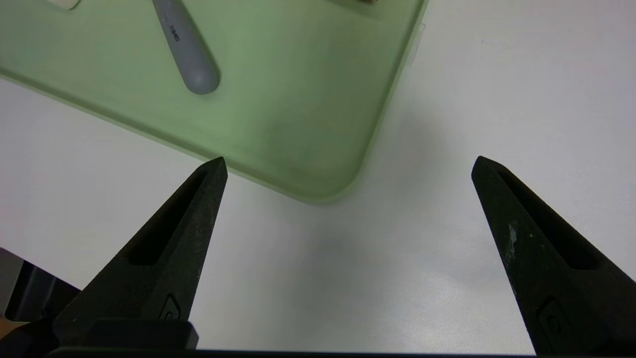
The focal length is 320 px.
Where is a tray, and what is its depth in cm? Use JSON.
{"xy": [308, 53], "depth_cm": 23.0}
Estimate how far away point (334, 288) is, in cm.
22.5
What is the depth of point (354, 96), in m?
0.223
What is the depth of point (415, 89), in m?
0.217
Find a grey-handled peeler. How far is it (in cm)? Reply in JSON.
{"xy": [193, 61], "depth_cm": 22.3}
